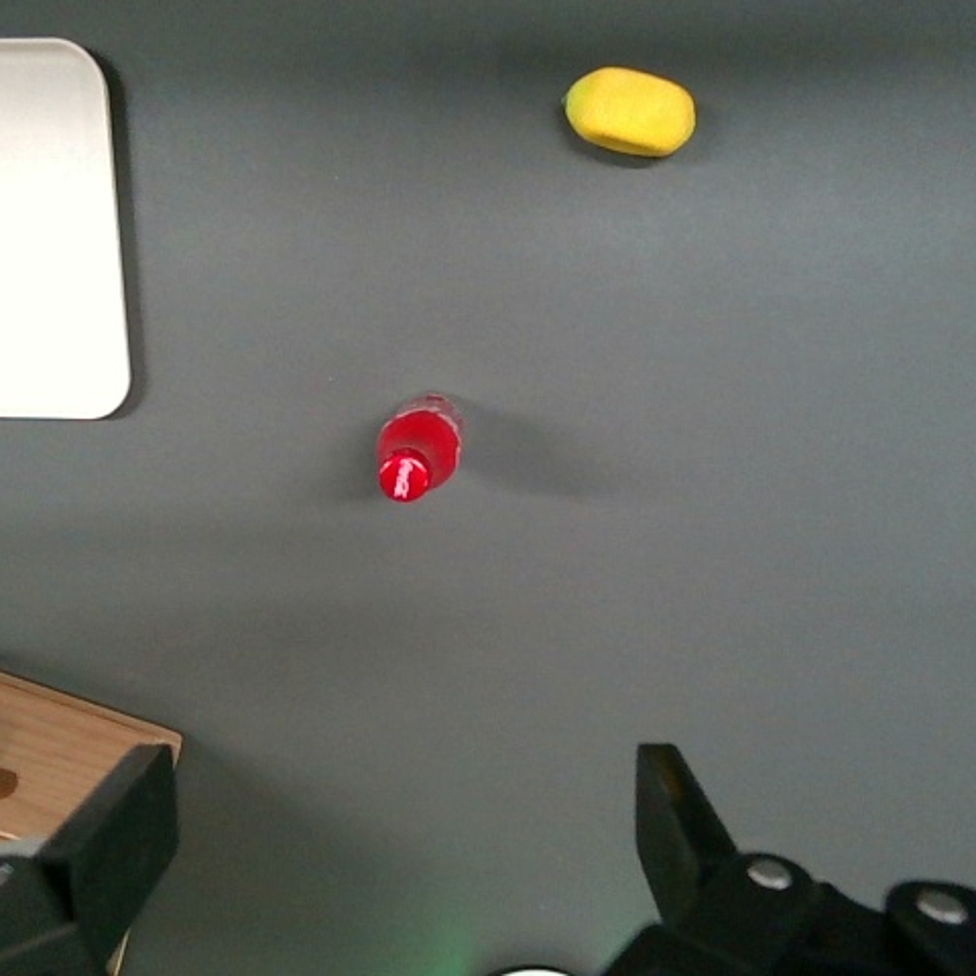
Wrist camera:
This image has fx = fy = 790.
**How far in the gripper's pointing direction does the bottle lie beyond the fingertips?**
27.9 centimeters

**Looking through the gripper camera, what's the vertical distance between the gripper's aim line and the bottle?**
up 3.8 centimeters

